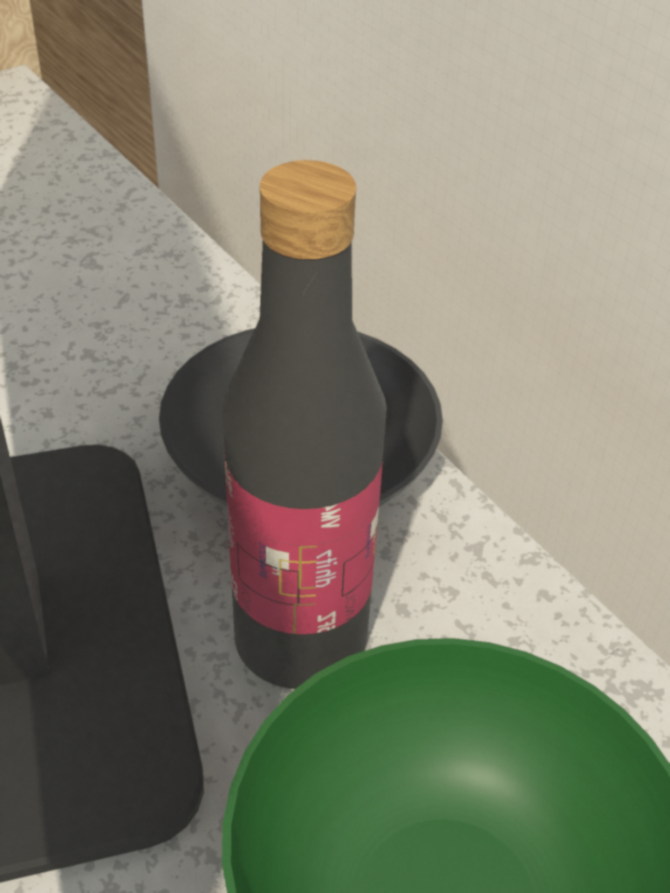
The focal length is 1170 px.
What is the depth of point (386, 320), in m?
0.83
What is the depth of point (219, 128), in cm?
92.4
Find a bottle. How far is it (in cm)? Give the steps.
Pixel: (303, 439)
Edge pixels: (223, 427), (385, 420)
Size in pixels = √((385 - 223)² + (427 - 420)²) = 162 px
True size ≈ 5.8 cm
Distance = focal length · true size / size in pixels = 1170 · 5.8 / 162 = 41.9 cm
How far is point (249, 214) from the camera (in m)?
0.94
